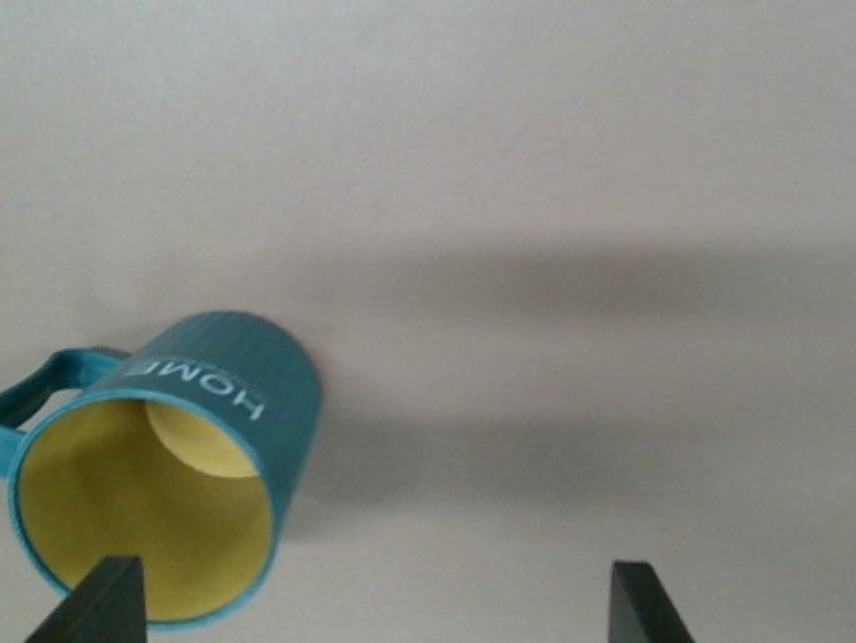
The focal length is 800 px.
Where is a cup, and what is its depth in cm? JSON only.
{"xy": [173, 459], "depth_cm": 33.1}
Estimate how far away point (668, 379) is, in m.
0.323
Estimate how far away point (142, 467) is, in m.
0.314
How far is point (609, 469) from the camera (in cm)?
33.4
